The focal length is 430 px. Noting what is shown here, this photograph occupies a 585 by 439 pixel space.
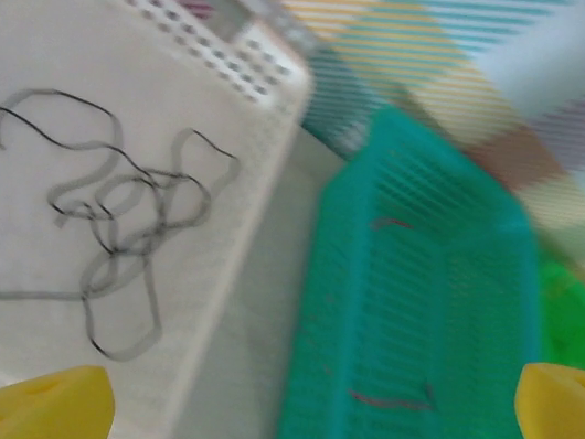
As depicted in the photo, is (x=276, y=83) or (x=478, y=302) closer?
(x=276, y=83)

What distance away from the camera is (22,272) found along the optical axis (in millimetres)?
269

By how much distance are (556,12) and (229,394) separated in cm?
36.8

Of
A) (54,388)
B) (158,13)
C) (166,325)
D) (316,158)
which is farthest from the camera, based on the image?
(316,158)

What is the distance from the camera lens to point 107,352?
28.7cm

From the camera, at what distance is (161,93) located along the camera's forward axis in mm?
353

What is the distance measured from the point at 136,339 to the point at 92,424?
0.740ft

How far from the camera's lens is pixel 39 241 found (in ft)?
0.914

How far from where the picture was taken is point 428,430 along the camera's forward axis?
17.40 inches

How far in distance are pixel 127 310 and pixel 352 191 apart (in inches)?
7.40

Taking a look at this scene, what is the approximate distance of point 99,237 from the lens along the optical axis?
301mm

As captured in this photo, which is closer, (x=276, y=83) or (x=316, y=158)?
(x=276, y=83)

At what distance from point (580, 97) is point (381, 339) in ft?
0.926

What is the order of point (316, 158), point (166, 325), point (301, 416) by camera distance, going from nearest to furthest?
1. point (166, 325)
2. point (301, 416)
3. point (316, 158)

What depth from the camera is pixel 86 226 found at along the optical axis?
0.977 feet

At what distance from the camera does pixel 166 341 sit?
0.274m

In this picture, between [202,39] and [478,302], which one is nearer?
[202,39]

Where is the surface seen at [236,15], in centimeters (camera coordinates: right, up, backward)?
(-4.1, 15.2, -32.5)

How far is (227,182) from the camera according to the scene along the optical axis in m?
0.363

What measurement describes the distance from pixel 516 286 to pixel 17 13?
1.641 ft

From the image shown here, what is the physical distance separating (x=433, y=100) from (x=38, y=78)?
31.8 centimetres

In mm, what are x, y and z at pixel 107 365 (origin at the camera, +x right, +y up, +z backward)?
(-120, -95, -284)

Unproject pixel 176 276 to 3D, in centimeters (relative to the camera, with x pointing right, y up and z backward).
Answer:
(-8.6, -4.2, -32.6)
